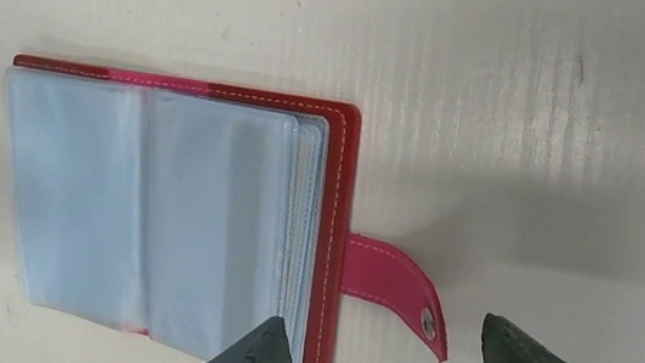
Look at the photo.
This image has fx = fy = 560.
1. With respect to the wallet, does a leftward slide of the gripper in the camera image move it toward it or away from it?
toward it
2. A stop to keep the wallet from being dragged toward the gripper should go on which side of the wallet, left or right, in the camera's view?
right
